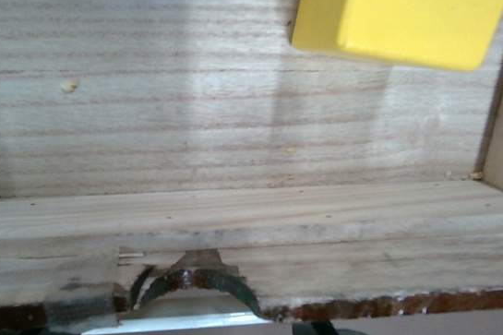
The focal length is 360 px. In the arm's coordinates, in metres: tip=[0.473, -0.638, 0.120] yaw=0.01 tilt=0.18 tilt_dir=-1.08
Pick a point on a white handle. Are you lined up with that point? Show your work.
White handle: at (179, 319)
Going straight down, the gripper lands at: (186, 276)
Offset right in the picture ≈ -0.003 m
Offset up in the picture ≈ 0.016 m (measured in the arm's xy plane; from this camera angle, the point appears below the landing spot)
Picture right, in the arm's axes = (cos(yaw), sin(yaw)) = (cos(0.01), sin(0.01)) = (1.000, 0.010)
Picture up, in the arm's axes = (-sin(yaw), cos(yaw)) = (-0.010, 1.000)
Move = offset right * picture right + offset up * picture up = -0.003 * (1.000, 0.010) + 0.016 * (-0.010, 1.000) = (-0.003, 0.016) m
Goal = tip + move = (0.473, -0.638) + (-0.003, 0.016) = (0.470, -0.622) m
Distance to move = sqrt((-0.003)^2 + 0.016^2) = 0.016 m
Lined up (within 0.02 m)? 0.016 < 0.02, so yes
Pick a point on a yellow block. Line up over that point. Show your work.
Yellow block: at (401, 1)
Going straight down, the gripper lands at: (186, 276)
Offset right in the picture ≈ 0.070 m
Offset up in the picture ≈ 0.123 m
Picture right, in the arm's axes = (cos(yaw), sin(yaw)) = (cos(0.01), sin(0.01)) = (1.000, 0.010)
Picture up, in the arm's axes = (-sin(yaw), cos(yaw)) = (-0.010, 1.000)
Move = offset right * picture right + offset up * picture up = 0.070 * (1.000, 0.010) + 0.123 * (-0.010, 1.000) = (0.069, 0.124) m
Goal = tip + move = (0.473, -0.638) + (0.069, 0.124) = (0.542, -0.514) m
Distance to move = sqrt(0.069^2 + 0.124^2) = 0.142 m
Lined up before moving (within 0.02 m)? 0.142 >= 0.02, so no
